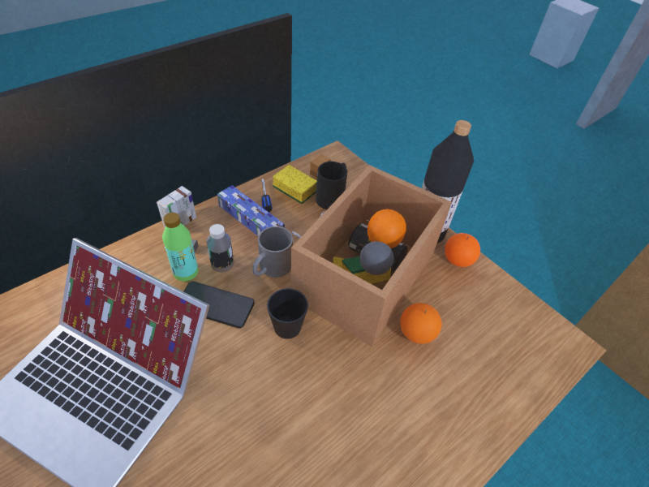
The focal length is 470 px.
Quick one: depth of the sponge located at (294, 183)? roughly 1184 millimeters
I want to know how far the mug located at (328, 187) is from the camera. roughly 1124 millimeters
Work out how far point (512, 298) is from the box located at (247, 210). roughly 638 millimeters
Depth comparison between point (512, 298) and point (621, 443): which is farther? point (621, 443)
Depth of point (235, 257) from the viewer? roughly 1063 millimeters
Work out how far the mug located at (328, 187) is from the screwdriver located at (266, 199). roughly 162 millimeters
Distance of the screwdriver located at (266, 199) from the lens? roughly 1162 millimeters
